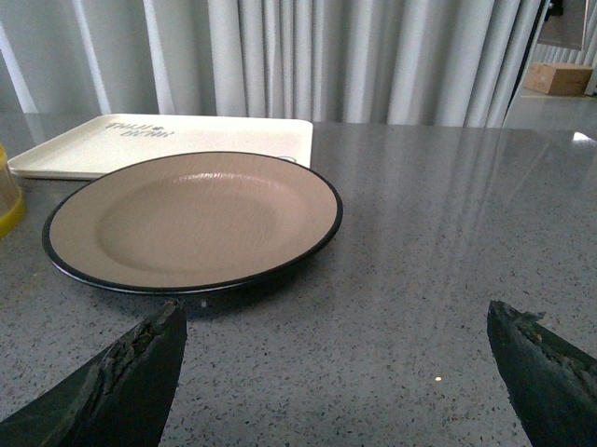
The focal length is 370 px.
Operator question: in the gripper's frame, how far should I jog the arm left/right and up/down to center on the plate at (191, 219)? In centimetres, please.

left: 11 cm, down: 9 cm

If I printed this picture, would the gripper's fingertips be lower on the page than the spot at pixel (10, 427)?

no

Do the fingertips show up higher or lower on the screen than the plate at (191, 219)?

lower

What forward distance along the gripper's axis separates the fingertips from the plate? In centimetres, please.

22 cm

